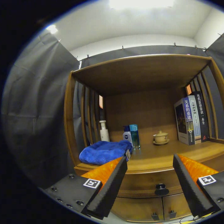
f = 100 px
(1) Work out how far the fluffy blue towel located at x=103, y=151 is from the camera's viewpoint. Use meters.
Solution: 0.325 meters
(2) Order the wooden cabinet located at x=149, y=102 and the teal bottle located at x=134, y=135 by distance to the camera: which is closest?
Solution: the teal bottle
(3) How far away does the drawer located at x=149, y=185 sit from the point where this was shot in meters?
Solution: 0.207 meters
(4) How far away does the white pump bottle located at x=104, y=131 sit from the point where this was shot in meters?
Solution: 0.531 meters
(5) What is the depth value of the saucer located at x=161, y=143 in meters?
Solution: 0.445 meters
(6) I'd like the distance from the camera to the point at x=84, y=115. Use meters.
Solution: 0.441 meters
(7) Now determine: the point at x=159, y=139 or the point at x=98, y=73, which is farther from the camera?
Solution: the point at x=159, y=139
